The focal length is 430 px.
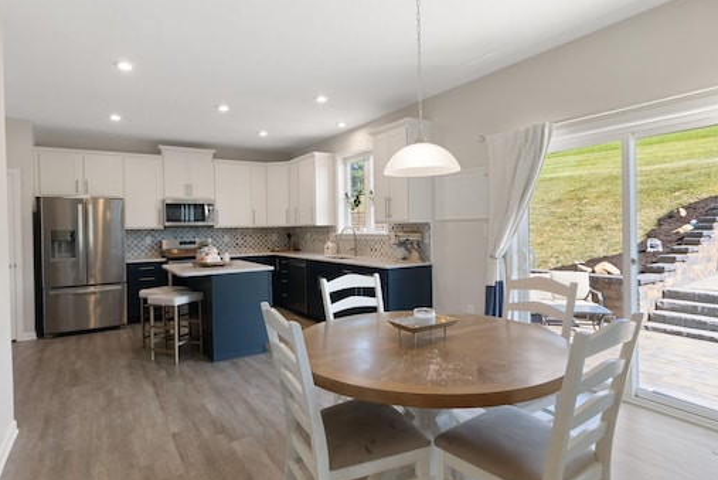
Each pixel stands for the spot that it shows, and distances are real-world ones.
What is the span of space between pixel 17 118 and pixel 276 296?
388cm

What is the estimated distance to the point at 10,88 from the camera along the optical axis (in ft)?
13.1

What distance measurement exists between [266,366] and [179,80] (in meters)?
2.70

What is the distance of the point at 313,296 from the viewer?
5.62 m

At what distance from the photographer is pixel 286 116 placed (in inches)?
202

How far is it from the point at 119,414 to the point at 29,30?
8.76 ft

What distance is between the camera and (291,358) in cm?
151

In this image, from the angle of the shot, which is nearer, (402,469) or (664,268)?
(402,469)

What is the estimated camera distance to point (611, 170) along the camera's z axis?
124 inches

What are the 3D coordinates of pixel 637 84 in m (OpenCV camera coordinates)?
(1.84, -1.03, 2.83)

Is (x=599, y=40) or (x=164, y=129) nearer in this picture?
(x=599, y=40)

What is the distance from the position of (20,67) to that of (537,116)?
4.24 meters

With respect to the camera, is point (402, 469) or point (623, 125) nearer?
point (402, 469)

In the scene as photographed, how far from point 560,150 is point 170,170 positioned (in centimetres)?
513

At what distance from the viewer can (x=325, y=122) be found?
5.43 meters

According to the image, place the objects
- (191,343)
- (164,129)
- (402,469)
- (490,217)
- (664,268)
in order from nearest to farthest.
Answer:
1. (402,469)
2. (664,268)
3. (490,217)
4. (191,343)
5. (164,129)

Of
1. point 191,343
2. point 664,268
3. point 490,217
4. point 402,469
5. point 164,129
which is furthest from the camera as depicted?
point 164,129

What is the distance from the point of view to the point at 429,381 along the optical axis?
143 centimetres

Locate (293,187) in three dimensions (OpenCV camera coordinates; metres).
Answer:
(-1.02, -0.82, 6.73)

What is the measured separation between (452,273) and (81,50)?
144 inches

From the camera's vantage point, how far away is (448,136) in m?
4.33

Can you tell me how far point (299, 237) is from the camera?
24.0 ft

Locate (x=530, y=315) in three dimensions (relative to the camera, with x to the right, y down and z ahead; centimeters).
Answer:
(155, 68, 388)
